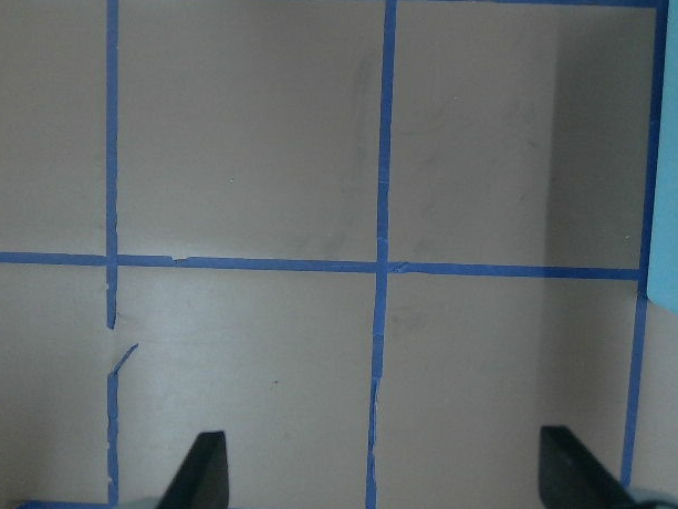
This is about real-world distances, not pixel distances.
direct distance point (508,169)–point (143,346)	371 millimeters
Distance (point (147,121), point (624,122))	424 millimeters
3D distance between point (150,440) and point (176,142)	280 millimeters
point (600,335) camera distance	468 millimeters
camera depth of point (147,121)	457 millimeters
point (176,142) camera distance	458 millimeters
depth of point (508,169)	454 millimeters
